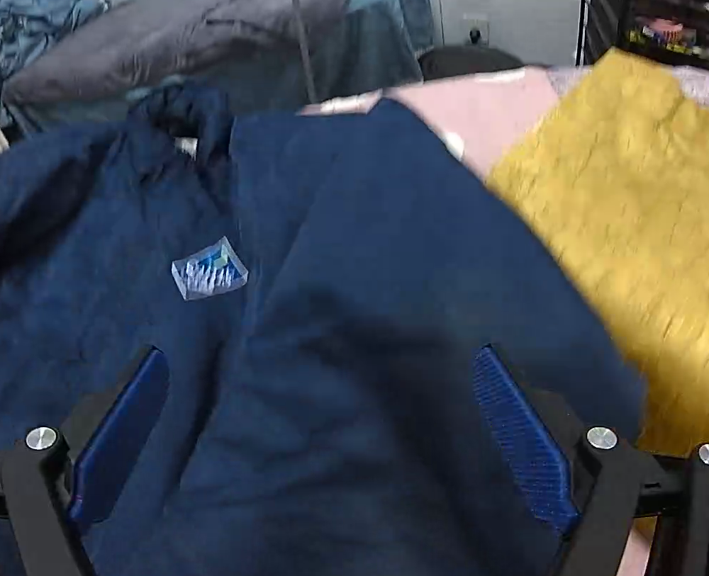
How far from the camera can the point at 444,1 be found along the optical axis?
3.806 ft

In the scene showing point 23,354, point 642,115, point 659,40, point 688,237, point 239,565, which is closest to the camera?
point 239,565

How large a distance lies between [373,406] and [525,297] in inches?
2.96

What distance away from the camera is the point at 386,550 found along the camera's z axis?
0.477ft

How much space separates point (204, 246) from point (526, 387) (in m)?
0.330

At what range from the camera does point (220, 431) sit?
185 mm

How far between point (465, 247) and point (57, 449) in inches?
6.58

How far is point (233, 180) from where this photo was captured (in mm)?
384

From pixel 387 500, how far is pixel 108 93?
126.3 centimetres

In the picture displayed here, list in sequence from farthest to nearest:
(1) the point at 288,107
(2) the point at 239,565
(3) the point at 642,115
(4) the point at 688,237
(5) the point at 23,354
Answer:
(1) the point at 288,107, (5) the point at 23,354, (3) the point at 642,115, (4) the point at 688,237, (2) the point at 239,565

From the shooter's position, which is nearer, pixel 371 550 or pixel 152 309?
pixel 371 550

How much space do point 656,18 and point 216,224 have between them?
0.799 metres

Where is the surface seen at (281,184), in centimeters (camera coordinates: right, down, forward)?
(-5.7, -8.1, 33.3)

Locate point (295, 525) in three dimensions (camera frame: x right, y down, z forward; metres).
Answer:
(-0.021, 0.095, 0.154)

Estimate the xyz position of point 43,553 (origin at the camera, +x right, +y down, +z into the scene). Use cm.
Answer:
(-4.2, 4.0, 4.2)

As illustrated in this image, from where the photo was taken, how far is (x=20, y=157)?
1.199ft

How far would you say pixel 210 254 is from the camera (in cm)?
35.9

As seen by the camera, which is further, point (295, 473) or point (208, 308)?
point (208, 308)

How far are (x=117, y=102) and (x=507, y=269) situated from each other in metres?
1.229

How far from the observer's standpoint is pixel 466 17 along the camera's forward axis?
1181 mm

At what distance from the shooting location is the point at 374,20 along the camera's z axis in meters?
0.771

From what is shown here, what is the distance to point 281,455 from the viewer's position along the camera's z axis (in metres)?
0.174

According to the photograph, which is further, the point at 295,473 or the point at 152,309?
the point at 152,309
